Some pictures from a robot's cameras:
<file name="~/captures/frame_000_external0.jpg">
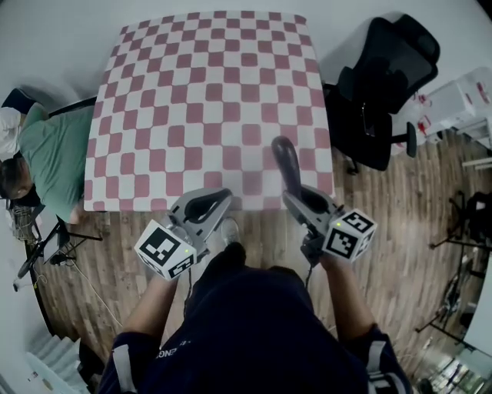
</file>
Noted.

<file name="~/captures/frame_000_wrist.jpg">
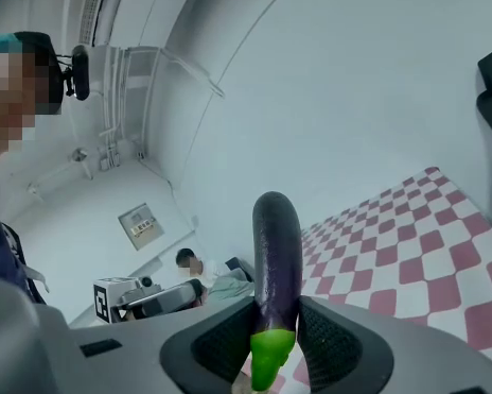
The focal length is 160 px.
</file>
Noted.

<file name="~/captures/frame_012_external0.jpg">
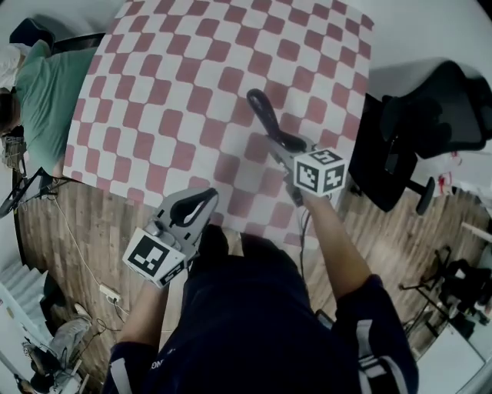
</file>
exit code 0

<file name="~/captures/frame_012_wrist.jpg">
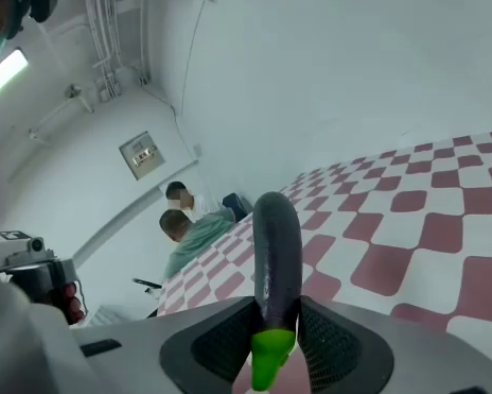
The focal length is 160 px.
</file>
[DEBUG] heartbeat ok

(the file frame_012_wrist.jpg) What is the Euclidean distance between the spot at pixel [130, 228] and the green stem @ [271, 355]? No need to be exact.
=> 2.8 m
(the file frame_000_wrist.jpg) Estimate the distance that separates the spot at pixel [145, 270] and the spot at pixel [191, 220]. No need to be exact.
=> 1.1 m
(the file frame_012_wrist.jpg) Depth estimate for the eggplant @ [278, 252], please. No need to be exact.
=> 0.1 m
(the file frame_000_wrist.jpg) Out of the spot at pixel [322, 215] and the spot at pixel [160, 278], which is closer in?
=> the spot at pixel [322, 215]
